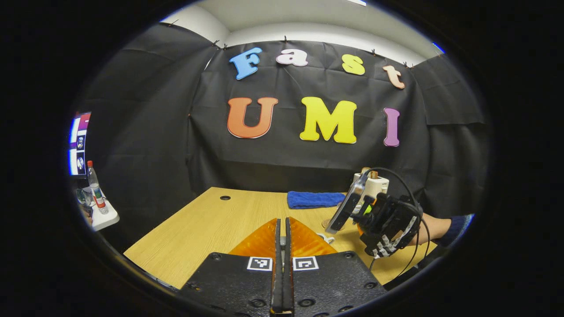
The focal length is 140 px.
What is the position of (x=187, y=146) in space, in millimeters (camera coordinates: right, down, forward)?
(-580, -100, 731)

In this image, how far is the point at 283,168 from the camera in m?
0.767

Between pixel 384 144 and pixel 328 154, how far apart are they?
401 mm

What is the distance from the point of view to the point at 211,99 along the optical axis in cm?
75.9

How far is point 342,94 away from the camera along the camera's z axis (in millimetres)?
737

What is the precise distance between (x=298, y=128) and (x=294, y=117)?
0.248 ft

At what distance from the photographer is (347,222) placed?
45.9 centimetres

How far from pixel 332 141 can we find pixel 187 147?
0.874 metres

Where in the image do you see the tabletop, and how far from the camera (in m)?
(198,229), 0.338 m

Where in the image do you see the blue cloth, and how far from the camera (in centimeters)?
[313,199], 63.1 centimeters

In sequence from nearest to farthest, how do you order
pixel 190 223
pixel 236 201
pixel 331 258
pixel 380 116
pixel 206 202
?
pixel 331 258 < pixel 190 223 < pixel 206 202 < pixel 236 201 < pixel 380 116

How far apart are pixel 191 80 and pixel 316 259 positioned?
1111 millimetres

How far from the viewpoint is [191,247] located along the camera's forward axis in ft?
0.798

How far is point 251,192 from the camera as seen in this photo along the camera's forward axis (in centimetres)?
74.8

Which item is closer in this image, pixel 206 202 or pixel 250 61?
pixel 206 202

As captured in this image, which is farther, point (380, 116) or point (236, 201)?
point (380, 116)

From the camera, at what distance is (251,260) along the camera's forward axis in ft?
0.204

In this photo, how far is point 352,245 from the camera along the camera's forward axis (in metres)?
0.314

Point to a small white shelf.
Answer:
(105, 218)

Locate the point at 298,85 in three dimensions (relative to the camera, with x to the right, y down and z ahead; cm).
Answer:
(10.5, -53.3, 75.9)
